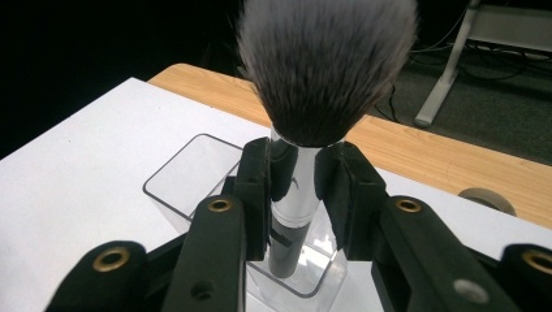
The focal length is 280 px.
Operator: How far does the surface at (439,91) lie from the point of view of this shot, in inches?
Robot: Maybe 53.8 inches.
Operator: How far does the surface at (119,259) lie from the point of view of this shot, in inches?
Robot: Maybe 2.3 inches.
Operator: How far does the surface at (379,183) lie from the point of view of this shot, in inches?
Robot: Maybe 3.0 inches.
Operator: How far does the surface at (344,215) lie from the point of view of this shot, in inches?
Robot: Maybe 3.2 inches.
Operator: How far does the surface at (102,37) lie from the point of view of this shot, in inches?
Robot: Maybe 39.0 inches.
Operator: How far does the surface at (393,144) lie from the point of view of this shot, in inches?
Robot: Maybe 13.4 inches.
